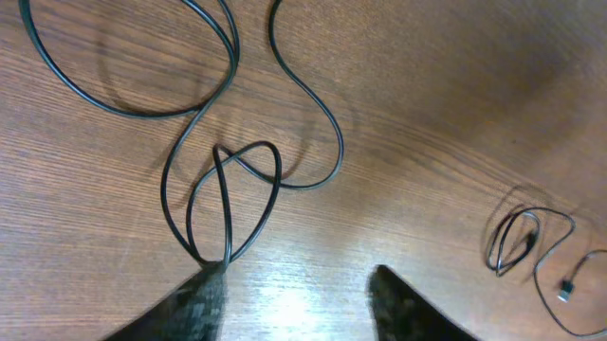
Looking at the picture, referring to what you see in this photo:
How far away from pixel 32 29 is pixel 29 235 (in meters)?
0.119

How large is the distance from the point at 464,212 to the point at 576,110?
0.200 meters

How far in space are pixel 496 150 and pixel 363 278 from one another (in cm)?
20.2

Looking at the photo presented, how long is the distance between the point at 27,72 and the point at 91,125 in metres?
0.039

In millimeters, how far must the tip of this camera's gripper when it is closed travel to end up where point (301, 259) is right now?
181

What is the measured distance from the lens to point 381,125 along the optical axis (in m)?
0.266

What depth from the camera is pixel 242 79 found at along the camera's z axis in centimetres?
21.1

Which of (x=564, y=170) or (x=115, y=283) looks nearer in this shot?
(x=115, y=283)

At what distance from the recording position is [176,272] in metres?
0.229

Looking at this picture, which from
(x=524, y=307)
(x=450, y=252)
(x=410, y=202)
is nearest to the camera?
(x=410, y=202)

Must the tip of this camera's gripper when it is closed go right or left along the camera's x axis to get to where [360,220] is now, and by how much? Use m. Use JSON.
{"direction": "right", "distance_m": 0.053}

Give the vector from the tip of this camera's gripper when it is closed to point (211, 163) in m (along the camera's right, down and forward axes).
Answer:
(-0.065, -0.039, 0.123)

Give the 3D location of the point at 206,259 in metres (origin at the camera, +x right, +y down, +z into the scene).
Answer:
(-0.075, 0.068, 0.236)

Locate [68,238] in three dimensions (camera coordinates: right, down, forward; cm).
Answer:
(-15.1, 4.3, 19.5)

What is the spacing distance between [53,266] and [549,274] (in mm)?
597

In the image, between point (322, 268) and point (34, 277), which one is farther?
point (322, 268)

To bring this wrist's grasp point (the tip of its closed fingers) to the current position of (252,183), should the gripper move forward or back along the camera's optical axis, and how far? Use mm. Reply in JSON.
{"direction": "forward", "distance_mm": 139}

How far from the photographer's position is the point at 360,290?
310mm

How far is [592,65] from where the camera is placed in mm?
362

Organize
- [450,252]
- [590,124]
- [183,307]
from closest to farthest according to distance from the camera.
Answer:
1. [183,307]
2. [450,252]
3. [590,124]

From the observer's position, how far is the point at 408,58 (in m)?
0.259

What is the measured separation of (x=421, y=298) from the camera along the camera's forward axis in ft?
0.233

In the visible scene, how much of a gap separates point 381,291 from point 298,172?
0.167m

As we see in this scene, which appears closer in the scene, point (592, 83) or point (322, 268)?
point (322, 268)

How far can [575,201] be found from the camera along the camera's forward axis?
16.89 inches

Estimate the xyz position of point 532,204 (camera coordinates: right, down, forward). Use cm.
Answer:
(29.1, 4.2, 38.9)

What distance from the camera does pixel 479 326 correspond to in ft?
1.374
